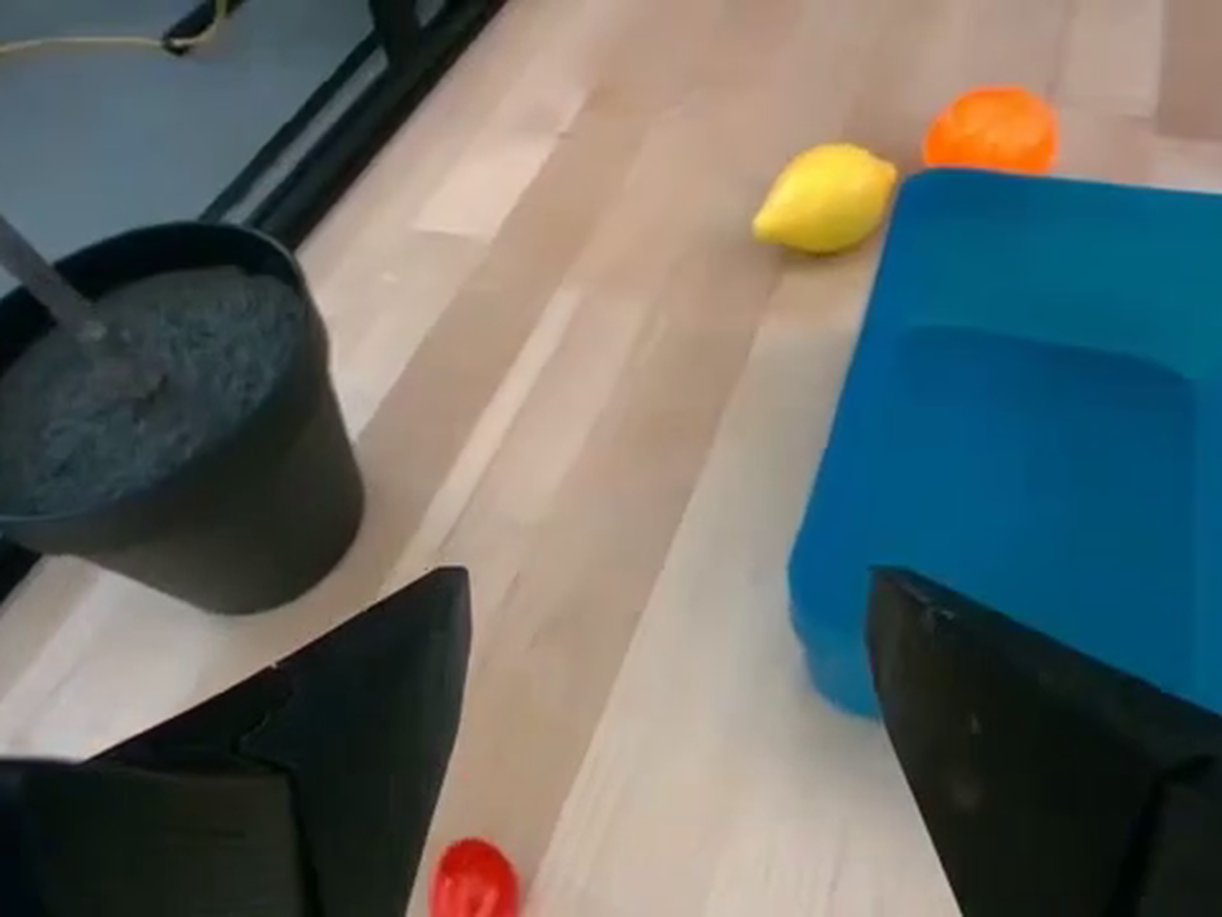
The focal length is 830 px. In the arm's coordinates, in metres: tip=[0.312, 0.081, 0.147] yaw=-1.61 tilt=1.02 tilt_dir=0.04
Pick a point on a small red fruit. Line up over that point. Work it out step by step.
Small red fruit: pixel (472, 877)
Spot straight below the gripper: (708, 876)
Offset right in the image ≈ -0.062 m
Offset up in the image ≈ -0.002 m
Image right, in the arm's axes = (cos(yaw), sin(yaw)) = (cos(-1.61), sin(-1.61)) = (-0.039, -0.999)
Image up, in the arm's axes = (-sin(yaw), cos(yaw)) = (0.999, -0.039)
Move = offset right × image right + offset up × image up = -0.062 × (-0.039, -0.999) + (-0.002) × (0.999, -0.039) = (0.000, 0.062) m
Goal = tip + move = (0.312, 0.081) + (0.000, 0.062) = (0.312, 0.143) m
Distance to move = √(0.000² + 0.062²) = 0.062 m
Lined up to begin with (within 0.02 m)? 0.062 ≥ 0.02, so no
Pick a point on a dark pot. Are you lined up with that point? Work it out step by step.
Dark pot: pixel (159, 406)
Spot straight below the gripper: (708, 876)
Offset right in the image ≈ -0.156 m
Offset up in the image ≈ 0.118 m
Image right, in the arm's axes = (cos(yaw), sin(yaw)) = (cos(-1.61), sin(-1.61)) = (-0.039, -0.999)
Image up, in the arm's axes = (-sin(yaw), cos(yaw)) = (0.999, -0.039)
Move = offset right × image right + offset up × image up = -0.156 × (-0.039, -0.999) + 0.118 × (0.999, -0.039) = (0.124, 0.151) m
Goal = tip + move = (0.312, 0.081) + (0.124, 0.151) = (0.436, 0.232) m
Distance to move = √(0.124² + 0.151²) = 0.195 m
Lined up (within 0.02 m)? 0.195 ≥ 0.02, so no
